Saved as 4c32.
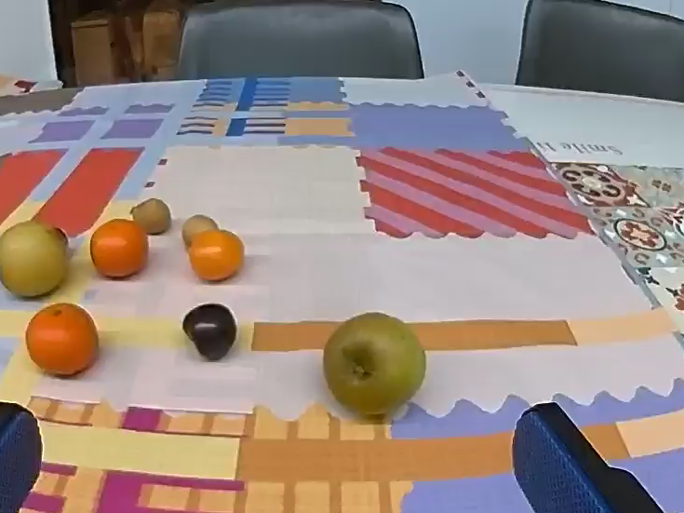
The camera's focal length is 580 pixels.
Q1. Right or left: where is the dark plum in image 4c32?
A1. left

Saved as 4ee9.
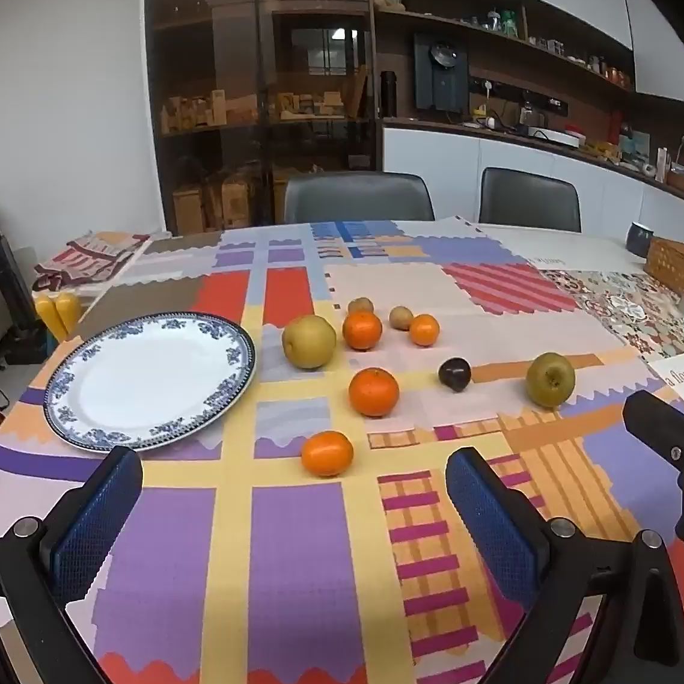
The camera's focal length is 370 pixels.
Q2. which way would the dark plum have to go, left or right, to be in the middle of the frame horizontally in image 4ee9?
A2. left

